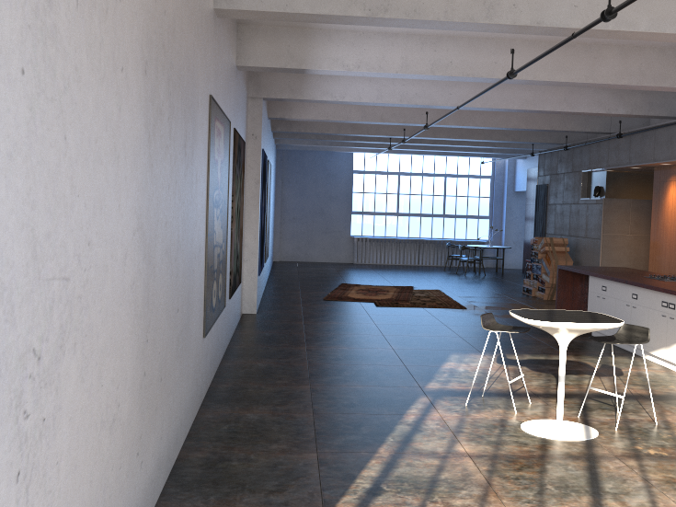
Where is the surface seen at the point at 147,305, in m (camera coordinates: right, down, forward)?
(-0.99, 0.27, 4.28)

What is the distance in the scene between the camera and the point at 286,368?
886cm

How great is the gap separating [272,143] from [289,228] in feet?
20.5

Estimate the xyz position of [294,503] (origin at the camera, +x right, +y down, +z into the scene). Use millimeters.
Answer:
(-254, 1484, 4837)

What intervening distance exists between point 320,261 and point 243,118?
14703mm

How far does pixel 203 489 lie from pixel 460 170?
881 inches

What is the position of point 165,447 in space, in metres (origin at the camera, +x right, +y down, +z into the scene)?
(-1.07, 1.20, 5.07)

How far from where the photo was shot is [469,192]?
2656cm

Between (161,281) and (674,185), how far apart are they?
37.9 ft

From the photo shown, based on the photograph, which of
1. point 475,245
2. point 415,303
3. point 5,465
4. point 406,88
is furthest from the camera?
point 475,245

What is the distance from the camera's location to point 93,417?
3150 mm

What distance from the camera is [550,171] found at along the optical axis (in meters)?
19.2

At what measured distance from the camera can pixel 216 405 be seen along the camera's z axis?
7.15 m

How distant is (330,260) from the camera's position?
86.3 ft

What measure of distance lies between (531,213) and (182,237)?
19.7m

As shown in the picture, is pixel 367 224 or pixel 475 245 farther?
pixel 367 224

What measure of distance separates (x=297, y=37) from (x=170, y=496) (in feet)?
21.8

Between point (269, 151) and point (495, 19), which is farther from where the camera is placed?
point (269, 151)

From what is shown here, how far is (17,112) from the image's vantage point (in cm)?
218

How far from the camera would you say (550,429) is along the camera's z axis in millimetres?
6663

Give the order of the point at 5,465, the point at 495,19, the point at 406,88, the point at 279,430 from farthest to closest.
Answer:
1. the point at 406,88
2. the point at 495,19
3. the point at 279,430
4. the point at 5,465

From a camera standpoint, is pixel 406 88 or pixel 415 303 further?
pixel 415 303

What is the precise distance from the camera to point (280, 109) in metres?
15.8
